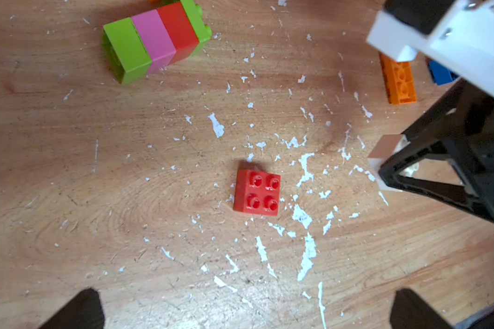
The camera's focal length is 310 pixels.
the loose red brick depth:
24.9 cm.
